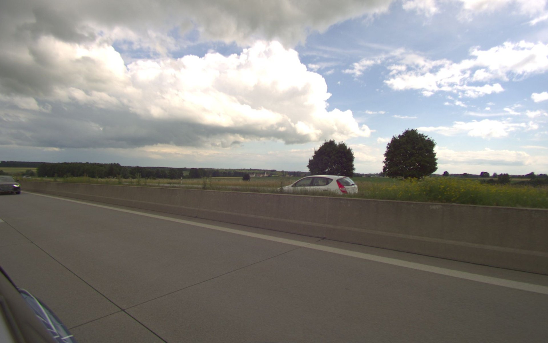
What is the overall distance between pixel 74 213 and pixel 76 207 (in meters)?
2.87

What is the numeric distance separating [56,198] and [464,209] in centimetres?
2333

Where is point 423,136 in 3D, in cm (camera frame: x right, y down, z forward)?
(1874, -402, 3460)

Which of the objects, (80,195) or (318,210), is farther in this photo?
(80,195)

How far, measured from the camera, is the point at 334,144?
4214 centimetres

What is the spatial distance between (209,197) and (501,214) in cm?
737

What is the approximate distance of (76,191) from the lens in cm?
1844

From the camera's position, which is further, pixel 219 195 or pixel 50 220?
pixel 50 220

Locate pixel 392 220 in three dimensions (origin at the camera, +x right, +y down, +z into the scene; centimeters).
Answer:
(238, 93, 550)

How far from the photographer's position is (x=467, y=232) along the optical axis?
15.3ft

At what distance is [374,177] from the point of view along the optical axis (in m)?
10.9

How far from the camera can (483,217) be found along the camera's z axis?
459 centimetres

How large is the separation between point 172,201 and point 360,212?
24.2 feet

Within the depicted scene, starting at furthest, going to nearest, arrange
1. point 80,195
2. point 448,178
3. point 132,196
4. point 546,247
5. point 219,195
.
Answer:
point 80,195 > point 132,196 > point 219,195 > point 448,178 > point 546,247

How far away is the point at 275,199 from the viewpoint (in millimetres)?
7499

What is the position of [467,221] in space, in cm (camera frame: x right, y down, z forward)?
(330, 83, 475)

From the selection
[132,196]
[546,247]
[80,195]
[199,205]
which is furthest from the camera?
[80,195]

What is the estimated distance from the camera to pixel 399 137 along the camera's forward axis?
117ft

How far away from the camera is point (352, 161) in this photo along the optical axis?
136 feet

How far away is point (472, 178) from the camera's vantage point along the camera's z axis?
5301mm

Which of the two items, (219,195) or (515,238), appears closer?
(515,238)

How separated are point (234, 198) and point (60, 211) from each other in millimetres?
8647

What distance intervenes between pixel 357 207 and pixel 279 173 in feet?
11.0
